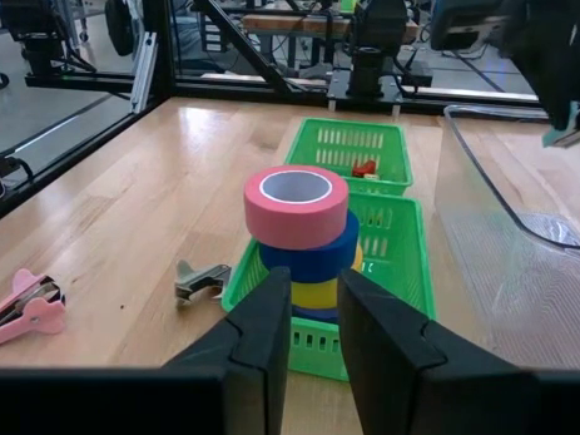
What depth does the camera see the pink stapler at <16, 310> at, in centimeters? 25.8 cm
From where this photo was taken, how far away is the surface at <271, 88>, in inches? 28.5 in
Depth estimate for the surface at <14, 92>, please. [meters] 3.508 m
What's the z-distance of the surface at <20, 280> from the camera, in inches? 11.0 in
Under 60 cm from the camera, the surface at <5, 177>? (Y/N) Y
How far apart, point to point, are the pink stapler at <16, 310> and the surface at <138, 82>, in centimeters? 49.9 cm
